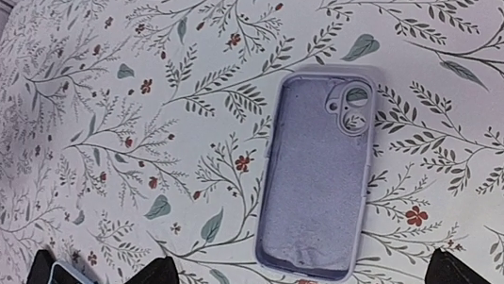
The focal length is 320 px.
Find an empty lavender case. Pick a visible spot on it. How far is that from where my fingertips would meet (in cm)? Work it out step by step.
Where the fingertips would meet: at (301, 278), depth ~ 9.3 cm
Empty lavender case: at (319, 176), depth ~ 22.8 cm
Ahead = object depth - fingertip depth = 22.8 - 9.3 = 13.5 cm
Right of the fingertips ~ 1.5 cm
Down from the fingertips ~ -0.7 cm
Distance = sqrt(ahead**2 + right**2 + down**2) = sqrt(13.5**2 + 1.5**2 + (-0.7)**2) = 13.6 cm
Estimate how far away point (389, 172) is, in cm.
21.6
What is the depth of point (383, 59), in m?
0.24
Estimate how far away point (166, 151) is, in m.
0.28
